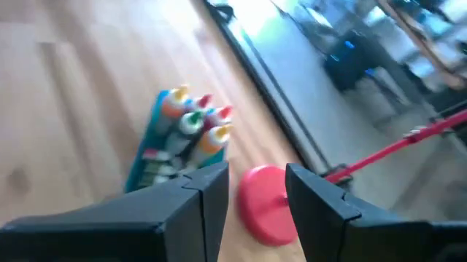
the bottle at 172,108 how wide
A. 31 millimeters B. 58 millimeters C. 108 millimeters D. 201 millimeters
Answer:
A.
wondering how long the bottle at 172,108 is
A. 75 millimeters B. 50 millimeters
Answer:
A.
